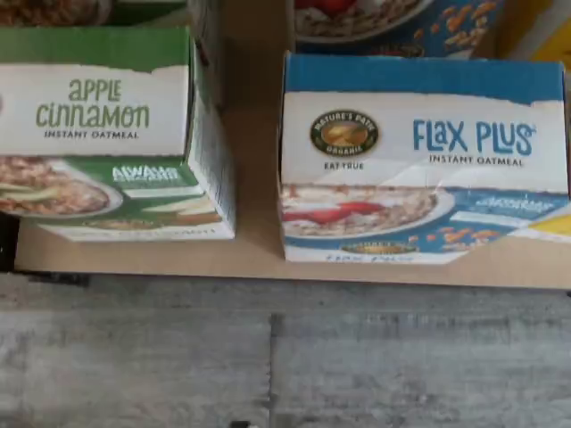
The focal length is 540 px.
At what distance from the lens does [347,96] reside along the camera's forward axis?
236mm

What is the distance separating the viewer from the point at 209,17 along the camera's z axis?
0.365 metres

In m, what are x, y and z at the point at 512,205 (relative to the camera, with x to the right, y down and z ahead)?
(0.098, -0.008, 0.242)

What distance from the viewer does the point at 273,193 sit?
0.436 meters

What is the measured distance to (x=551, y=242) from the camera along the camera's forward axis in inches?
16.89

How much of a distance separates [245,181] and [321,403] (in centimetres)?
21.3

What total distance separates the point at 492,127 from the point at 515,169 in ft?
0.067

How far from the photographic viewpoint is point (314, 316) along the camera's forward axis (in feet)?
1.641

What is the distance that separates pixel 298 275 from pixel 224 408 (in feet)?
0.500

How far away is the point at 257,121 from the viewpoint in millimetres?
447

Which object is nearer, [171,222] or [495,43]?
[171,222]

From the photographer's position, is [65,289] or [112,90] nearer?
[112,90]

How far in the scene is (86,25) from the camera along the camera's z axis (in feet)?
1.062

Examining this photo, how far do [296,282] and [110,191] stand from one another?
0.268m

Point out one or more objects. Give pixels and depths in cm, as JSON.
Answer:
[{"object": "green-fronted box", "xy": [108, 134], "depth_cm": 23.3}]

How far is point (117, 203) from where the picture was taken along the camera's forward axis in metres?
0.289

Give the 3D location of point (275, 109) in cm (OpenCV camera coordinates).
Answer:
(-1.5, -9.5, 44.8)

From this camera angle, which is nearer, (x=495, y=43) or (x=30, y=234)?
(x=30, y=234)
